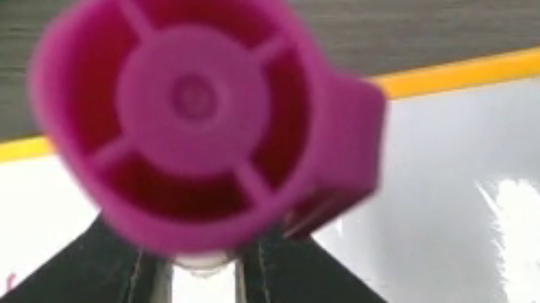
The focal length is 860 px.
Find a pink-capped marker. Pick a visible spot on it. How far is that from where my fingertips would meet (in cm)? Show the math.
Where the fingertips would meet: at (204, 185), depth ~ 14.9 cm
Pink-capped marker: at (186, 94), depth ~ 7.1 cm
Forward = object depth - fingertip depth = 7.1 - 14.9 = -7.8 cm
Right of the fingertips ~ 0.0 cm
Down from the fingertips ~ -1.7 cm
Distance = sqrt(forward**2 + right**2 + down**2) = sqrt((-7.8)**2 + 0.0**2 + (-1.7)**2) = 8.0 cm
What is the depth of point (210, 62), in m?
0.072
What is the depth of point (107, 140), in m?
0.070
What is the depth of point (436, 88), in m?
0.198
